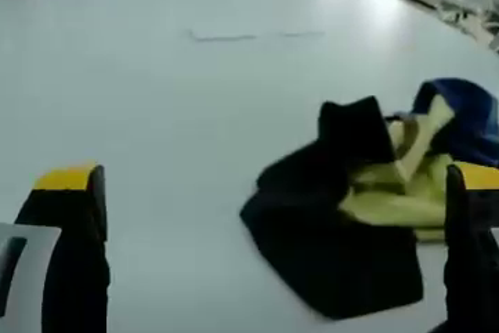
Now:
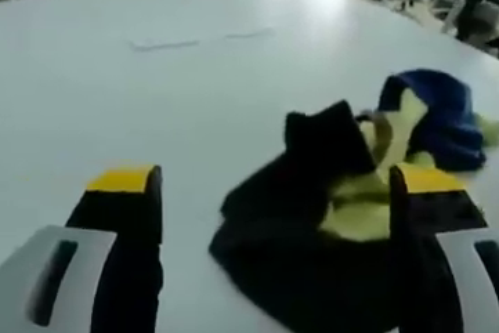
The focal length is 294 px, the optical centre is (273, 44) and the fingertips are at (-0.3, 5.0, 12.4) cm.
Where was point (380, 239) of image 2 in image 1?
[392, 224]
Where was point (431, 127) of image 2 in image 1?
[456, 133]
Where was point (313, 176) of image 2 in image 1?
[339, 162]
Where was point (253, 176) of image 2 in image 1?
[288, 156]
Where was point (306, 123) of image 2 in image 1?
[338, 113]
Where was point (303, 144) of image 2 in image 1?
[334, 132]
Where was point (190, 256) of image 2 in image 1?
[223, 221]
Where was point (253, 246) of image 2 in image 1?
[280, 218]
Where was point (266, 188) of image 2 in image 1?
[297, 168]
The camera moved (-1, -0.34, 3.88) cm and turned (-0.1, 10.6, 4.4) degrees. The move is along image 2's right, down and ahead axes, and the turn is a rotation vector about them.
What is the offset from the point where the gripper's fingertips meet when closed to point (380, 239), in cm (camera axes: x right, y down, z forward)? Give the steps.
In image 1: (392, 224)
Lens distortion: too large to triangulate
Depth ≈ 19.2 cm
Right of the camera ≈ 8.9 cm
Down from the camera ≈ 16.2 cm
From the fingertips = (right, down, depth) - fingertips = (8.9, 16.2, 19.2) - (-0.3, 5.0, 12.4) = (9.2, 11.2, 6.8) cm
Between the fingers? no
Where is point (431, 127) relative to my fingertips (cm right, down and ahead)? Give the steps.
In image 1: (456, 133)
Lens distortion: too large to triangulate
Depth ≈ 29.3 cm
Right of the camera ≈ 18.2 cm
Down from the camera ≈ 9.6 cm
From the fingertips = (right, down, depth) - fingertips = (18.2, 9.6, 29.3) - (-0.3, 5.0, 12.4) = (18.5, 4.6, 16.9) cm
Between the fingers? no
